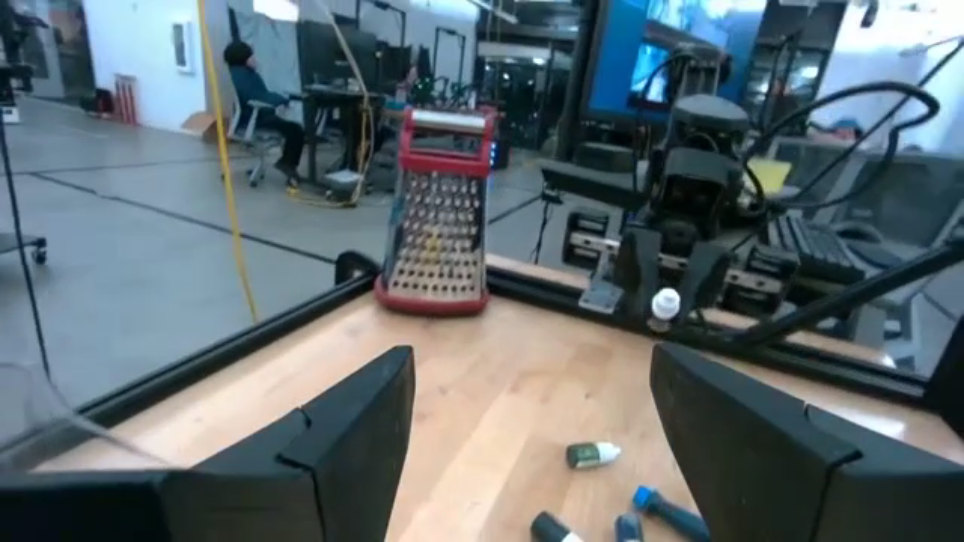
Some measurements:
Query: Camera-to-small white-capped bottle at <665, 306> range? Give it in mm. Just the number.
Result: 332
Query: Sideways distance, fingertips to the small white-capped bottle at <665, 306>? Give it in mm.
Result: 111 right
